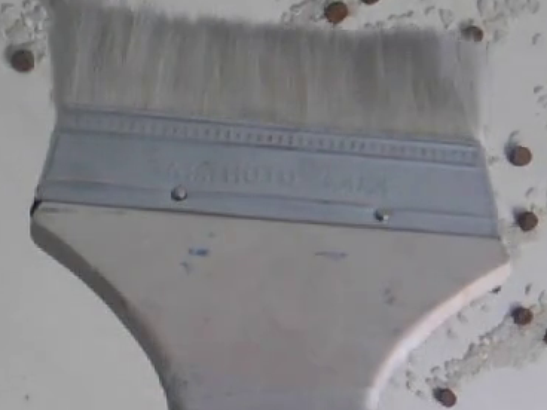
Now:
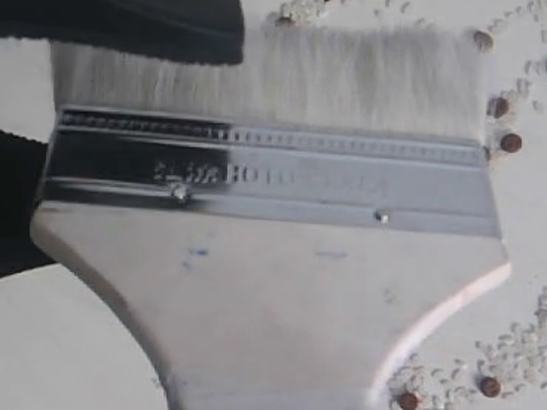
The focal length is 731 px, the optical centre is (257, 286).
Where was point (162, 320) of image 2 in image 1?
moved
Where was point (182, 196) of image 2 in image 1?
moved
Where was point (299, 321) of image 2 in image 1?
moved
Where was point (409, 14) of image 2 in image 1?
out of view
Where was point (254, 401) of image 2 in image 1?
moved
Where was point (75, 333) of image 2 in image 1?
out of view
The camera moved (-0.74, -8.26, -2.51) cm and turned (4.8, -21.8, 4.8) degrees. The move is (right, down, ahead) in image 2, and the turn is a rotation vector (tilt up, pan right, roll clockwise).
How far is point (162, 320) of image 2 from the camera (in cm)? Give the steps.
Match in image 1: it moved, so can't triangulate
Depth by eye ≈ 10.9 cm
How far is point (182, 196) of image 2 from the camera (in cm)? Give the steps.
Match in image 1: it moved, so can't triangulate
Depth by eye ≈ 11.8 cm
